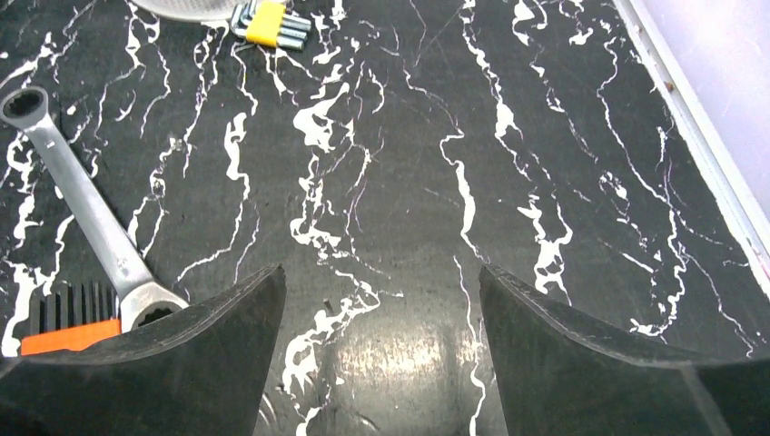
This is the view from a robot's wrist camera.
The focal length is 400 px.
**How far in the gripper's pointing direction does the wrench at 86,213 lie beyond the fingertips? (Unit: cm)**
7.4 cm.

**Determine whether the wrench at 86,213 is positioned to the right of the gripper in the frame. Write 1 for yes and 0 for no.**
0

